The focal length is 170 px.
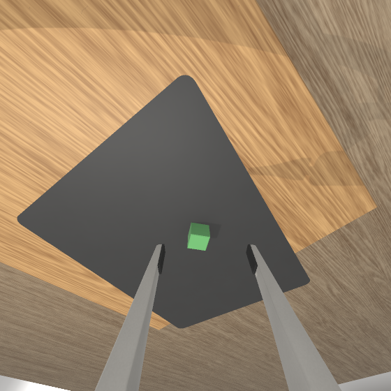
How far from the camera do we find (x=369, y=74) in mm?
785

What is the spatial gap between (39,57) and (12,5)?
0.144 ft

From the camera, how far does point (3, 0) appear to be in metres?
0.18

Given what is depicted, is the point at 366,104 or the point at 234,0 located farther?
the point at 366,104

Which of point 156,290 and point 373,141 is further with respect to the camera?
point 373,141

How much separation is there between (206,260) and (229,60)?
0.35 meters

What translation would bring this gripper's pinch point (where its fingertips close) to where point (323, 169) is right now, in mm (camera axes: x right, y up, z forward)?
(196, 87, 130)

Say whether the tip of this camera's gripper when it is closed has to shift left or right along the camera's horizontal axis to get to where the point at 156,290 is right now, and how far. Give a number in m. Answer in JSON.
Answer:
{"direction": "left", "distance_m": 0.106}

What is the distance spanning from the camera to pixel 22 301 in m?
1.65

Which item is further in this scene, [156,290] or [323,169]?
[156,290]

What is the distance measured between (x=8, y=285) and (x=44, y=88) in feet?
7.15

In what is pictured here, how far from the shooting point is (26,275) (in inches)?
57.76

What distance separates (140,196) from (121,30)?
0.22 m

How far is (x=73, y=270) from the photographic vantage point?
392mm

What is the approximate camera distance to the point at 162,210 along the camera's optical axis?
1.026ft

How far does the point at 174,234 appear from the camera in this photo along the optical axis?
0.34m

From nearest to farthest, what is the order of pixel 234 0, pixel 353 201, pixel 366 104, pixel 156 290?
1. pixel 234 0
2. pixel 353 201
3. pixel 156 290
4. pixel 366 104

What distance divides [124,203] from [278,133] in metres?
0.27

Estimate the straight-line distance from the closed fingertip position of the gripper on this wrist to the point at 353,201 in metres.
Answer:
0.32

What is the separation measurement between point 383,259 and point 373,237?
31.1 centimetres

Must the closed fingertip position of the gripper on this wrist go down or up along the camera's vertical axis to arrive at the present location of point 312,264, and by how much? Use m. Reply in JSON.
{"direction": "down", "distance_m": 0.522}

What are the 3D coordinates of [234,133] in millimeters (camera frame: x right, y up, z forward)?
(56, 90, 248)

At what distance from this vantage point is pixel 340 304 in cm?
171.2

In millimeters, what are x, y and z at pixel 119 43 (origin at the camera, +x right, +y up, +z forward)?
(-88, 176, 199)

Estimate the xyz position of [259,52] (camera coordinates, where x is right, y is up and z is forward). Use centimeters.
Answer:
(7.6, 17.0, 20.3)

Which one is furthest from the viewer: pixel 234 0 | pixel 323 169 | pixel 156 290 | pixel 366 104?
pixel 366 104

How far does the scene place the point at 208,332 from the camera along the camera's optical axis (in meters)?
1.98
